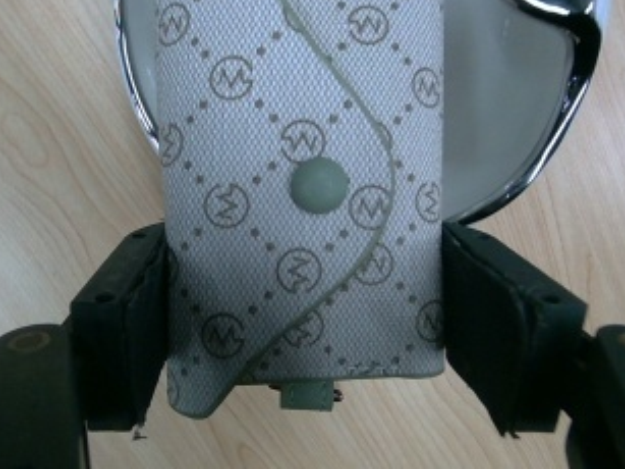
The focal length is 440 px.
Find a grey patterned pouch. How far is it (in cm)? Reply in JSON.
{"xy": [300, 198], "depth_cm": 8.4}
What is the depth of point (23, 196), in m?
0.189
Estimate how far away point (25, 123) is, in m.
0.183
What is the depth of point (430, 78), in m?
0.086
